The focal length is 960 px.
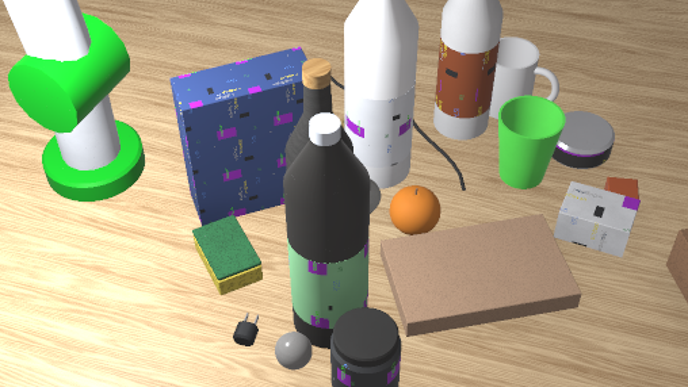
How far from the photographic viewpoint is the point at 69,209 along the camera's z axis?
126.6cm

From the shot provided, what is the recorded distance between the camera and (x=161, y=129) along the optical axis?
1.37 meters

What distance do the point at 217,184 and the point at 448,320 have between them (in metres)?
0.33

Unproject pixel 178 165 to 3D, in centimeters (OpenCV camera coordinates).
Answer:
(-23.1, -3.9, 132.2)

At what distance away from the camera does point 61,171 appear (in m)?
1.27

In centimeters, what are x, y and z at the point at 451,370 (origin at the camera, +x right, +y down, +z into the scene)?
(12.1, 19.9, 109.0)

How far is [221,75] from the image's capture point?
114.1 cm

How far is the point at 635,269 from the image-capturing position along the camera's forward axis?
1.19m

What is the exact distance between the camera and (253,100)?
1.13 m

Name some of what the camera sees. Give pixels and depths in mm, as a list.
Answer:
- sponge [228, 255]: 1162 mm
- box [596, 218]: 1185 mm

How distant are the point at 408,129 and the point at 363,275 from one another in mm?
263

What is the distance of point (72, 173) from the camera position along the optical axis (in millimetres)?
1263

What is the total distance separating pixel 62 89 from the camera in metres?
1.13
